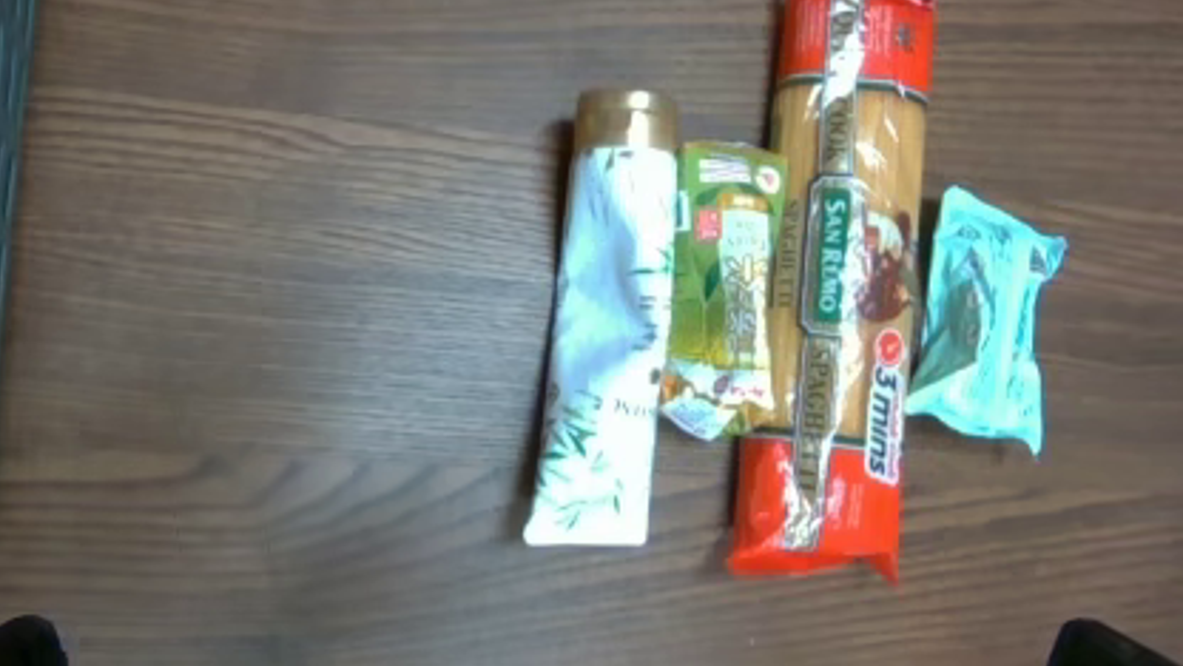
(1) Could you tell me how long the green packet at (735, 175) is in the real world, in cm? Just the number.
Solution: 13.9
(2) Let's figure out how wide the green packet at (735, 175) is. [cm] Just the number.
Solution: 4.1
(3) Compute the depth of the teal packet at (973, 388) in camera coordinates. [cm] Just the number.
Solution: 46.7
